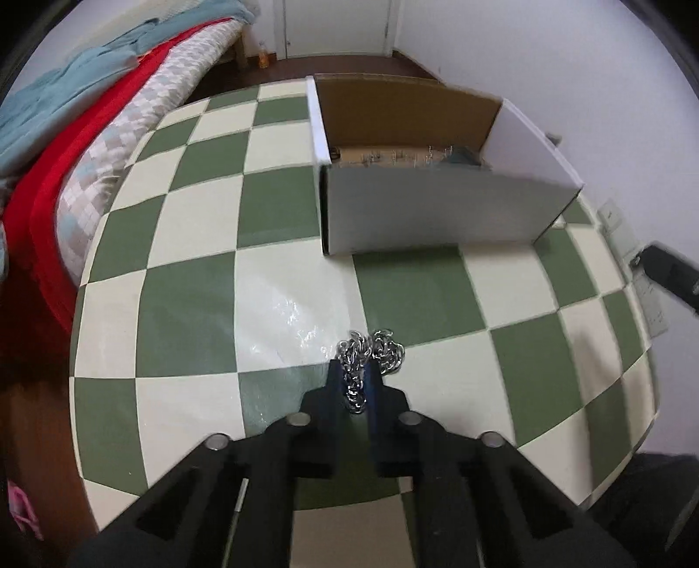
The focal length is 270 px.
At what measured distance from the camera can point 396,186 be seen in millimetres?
119

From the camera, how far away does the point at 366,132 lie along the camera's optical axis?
20.2 cm

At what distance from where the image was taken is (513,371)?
0.143 metres

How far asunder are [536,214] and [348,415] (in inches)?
7.11

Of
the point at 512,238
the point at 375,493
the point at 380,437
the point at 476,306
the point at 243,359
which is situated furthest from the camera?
the point at 512,238

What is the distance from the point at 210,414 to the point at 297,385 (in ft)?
0.175

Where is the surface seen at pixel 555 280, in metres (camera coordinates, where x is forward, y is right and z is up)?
(0.175, 0.170, 0.013)

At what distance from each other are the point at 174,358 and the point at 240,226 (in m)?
0.100

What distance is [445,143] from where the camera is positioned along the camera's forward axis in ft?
0.721

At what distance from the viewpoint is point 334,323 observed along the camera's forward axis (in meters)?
0.150

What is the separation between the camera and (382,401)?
93 mm

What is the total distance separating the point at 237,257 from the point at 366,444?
0.137m

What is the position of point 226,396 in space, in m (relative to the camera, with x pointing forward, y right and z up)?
(0.128, -0.068, -0.055)

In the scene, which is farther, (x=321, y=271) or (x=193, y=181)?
(x=193, y=181)

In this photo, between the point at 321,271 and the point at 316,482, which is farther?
the point at 321,271

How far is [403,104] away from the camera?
18.0cm

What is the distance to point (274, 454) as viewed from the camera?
0.063 m
